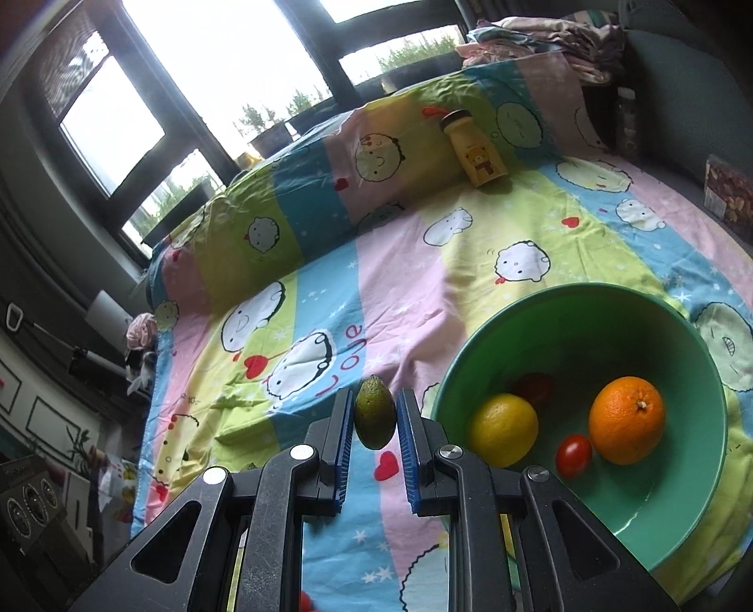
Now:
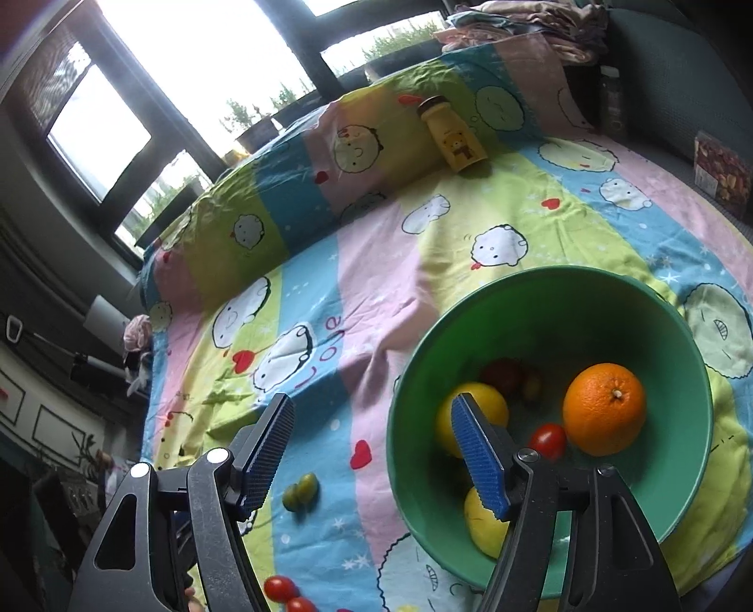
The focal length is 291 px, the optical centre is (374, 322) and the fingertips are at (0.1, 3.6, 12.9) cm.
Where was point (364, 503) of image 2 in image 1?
[390, 515]
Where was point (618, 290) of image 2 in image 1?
[641, 307]
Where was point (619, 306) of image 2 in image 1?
[641, 323]
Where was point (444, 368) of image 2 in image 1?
[478, 380]
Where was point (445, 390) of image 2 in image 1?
[476, 401]
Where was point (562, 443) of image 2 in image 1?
[587, 453]
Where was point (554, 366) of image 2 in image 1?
[580, 378]
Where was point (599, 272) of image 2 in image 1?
[624, 290]
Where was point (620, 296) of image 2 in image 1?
[642, 313]
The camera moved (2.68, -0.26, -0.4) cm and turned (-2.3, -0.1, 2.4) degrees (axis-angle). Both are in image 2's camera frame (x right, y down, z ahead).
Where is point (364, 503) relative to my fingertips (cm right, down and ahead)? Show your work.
Same point in image 1: (390, 515)
Lens distortion: too large to triangulate
Depth ≈ 20.3 cm
Right of the camera ≈ -0.7 cm
Down from the camera ≈ 14.7 cm
Offset = (right, down, depth) - fingertips = (-0.7, 14.7, 20.3) - (0.1, 3.6, 12.9) = (-0.8, 11.1, 7.4) cm
Would closing now pinch that exact spot? no
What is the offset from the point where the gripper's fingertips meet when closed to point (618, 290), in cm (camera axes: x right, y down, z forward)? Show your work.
Same point in image 1: (641, 307)
Lens distortion: too large to triangulate
Depth ≈ 14.6 cm
Right of the camera ≈ 16.7 cm
Down from the camera ≈ -2.2 cm
Offset = (right, down, depth) - fingertips = (16.7, -2.2, 14.6) - (0.1, 3.6, 12.9) = (16.6, -5.8, 1.7) cm
Would closing now pinch that exact spot? no
